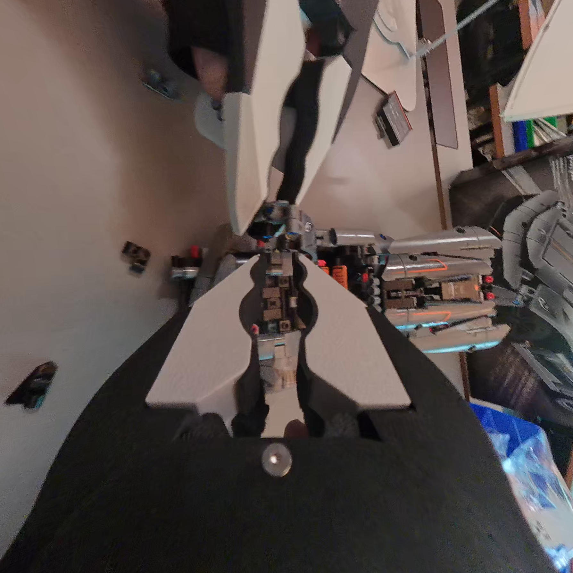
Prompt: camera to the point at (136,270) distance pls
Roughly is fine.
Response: 6 inches

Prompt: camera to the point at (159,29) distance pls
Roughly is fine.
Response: 7 inches

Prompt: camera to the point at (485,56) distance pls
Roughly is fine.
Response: 52 inches

